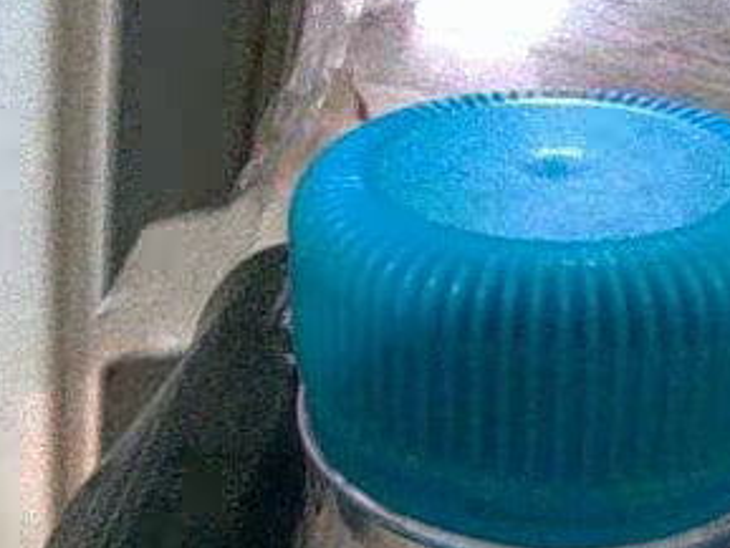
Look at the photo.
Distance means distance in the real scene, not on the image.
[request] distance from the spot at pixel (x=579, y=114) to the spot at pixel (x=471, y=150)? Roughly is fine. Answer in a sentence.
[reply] The distance of the spot at pixel (x=579, y=114) from the spot at pixel (x=471, y=150) is about 1 cm.
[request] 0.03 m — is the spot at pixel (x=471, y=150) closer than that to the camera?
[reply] no
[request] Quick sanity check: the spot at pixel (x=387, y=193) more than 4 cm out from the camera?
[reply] yes
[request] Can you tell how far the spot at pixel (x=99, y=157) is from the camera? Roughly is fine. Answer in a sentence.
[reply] Along the camera's viewing axis, the spot at pixel (x=99, y=157) is 22 cm out.
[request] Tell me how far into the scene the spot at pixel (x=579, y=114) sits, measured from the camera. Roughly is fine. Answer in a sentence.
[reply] Measured from the camera, the spot at pixel (x=579, y=114) is 7 cm away.
